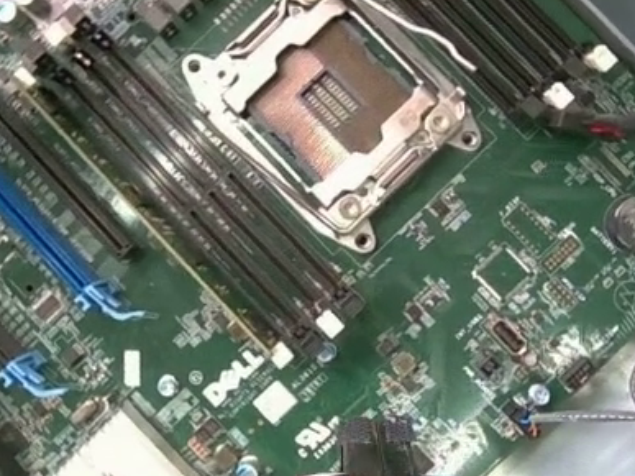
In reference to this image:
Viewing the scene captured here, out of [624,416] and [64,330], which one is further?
[64,330]

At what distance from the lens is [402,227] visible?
0.808ft

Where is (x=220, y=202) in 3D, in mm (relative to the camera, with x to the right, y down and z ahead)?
(-37, -13, 247)

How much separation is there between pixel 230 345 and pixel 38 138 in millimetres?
111

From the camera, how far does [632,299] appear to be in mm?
241

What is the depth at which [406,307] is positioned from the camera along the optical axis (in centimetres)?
24.5

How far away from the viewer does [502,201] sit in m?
0.244

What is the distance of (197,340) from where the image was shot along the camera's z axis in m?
0.250

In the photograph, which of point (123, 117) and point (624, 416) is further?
point (123, 117)

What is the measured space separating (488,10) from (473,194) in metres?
0.069

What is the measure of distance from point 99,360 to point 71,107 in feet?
0.325

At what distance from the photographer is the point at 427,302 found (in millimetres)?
245

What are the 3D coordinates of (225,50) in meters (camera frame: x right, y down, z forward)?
(-0.035, -0.072, 0.248)

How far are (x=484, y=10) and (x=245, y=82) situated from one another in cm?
9.4

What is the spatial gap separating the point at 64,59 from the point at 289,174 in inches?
3.84

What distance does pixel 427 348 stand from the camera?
244 mm

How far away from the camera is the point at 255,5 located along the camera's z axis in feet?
0.827

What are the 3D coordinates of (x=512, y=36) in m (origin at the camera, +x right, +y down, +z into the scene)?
(0.073, -0.075, 0.240)

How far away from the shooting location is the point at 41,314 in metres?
0.253

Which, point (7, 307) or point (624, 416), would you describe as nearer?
point (624, 416)

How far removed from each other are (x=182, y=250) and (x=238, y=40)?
83 millimetres
